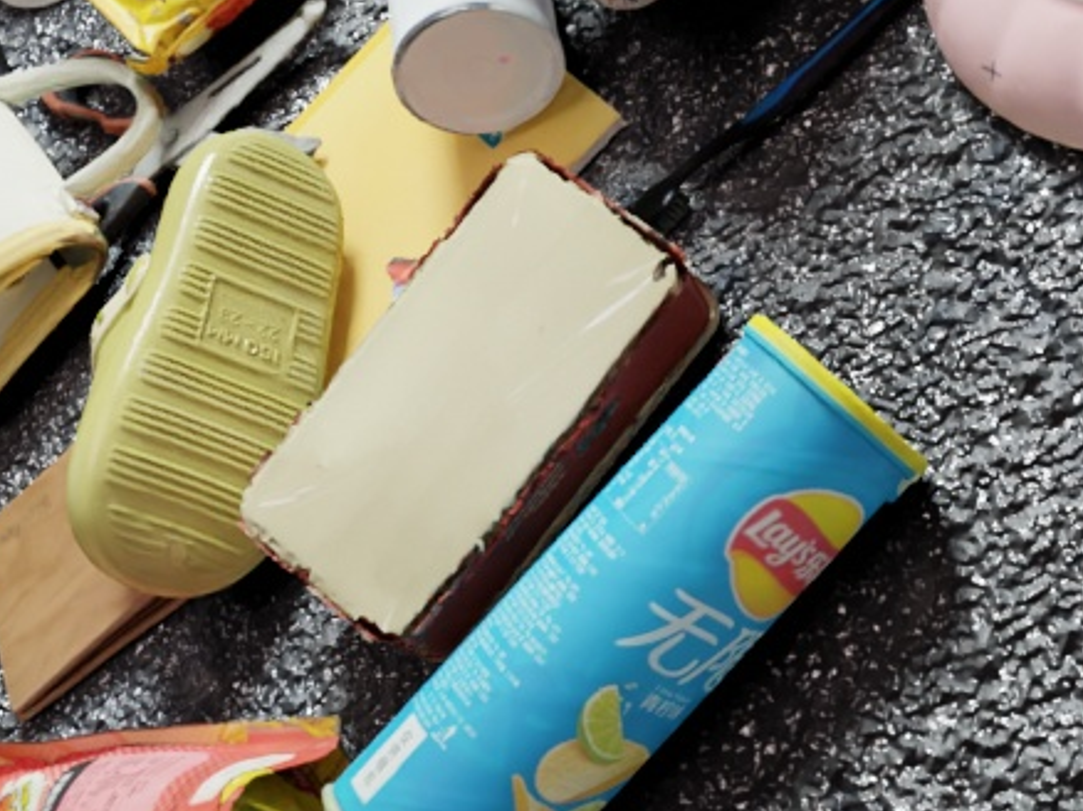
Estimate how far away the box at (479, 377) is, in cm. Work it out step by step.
Edge pixels: (634, 218), (327, 603)
Physical size ≈ 17.0 cm
Apparent size = √((634 − 327)² + (603 − 218)²) = 492 px
Focal length ≈ 2270 px
Depth = focal length × physical size ÷ apparent size = 2270 × 17.0 ÷ 492 = 78.4 cm
